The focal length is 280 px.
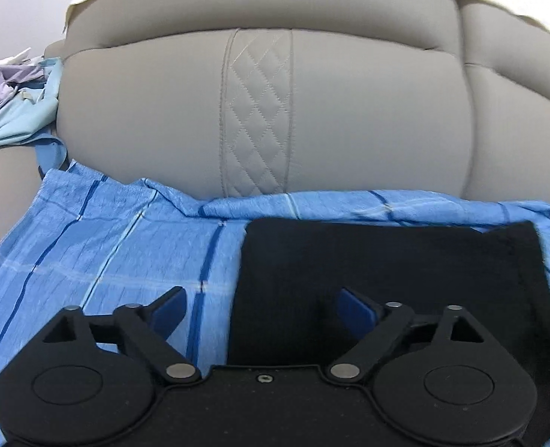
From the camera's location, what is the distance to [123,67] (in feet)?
1.023

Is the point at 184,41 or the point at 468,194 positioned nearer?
the point at 184,41

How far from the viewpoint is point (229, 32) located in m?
0.309

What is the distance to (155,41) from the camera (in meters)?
0.312

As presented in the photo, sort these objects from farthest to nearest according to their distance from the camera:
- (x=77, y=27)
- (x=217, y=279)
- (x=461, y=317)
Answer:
(x=77, y=27)
(x=217, y=279)
(x=461, y=317)

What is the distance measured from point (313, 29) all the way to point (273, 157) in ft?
0.646

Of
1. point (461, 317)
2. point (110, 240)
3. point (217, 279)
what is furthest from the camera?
point (110, 240)

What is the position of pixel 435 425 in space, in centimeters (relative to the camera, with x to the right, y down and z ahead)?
(3.3, 4.0, 3.8)

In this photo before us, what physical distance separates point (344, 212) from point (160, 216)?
218 mm

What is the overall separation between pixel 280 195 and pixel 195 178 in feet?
0.365

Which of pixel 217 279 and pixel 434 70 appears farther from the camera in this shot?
pixel 434 70

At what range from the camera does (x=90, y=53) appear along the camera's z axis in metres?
0.317

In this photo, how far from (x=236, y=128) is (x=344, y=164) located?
0.138 meters

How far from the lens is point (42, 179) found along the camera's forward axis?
301 millimetres

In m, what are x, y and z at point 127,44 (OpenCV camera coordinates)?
(-0.225, -0.278, 0.322)

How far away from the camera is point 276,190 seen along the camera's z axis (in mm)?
345

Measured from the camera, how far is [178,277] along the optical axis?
229 millimetres

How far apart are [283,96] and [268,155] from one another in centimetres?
7.6

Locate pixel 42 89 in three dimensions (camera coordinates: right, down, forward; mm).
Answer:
(-416, -243, 329)

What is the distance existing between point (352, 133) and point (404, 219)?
0.400 feet

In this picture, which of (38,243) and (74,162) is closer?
(38,243)

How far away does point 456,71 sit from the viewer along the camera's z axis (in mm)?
326

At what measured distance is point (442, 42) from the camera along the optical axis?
0.315m
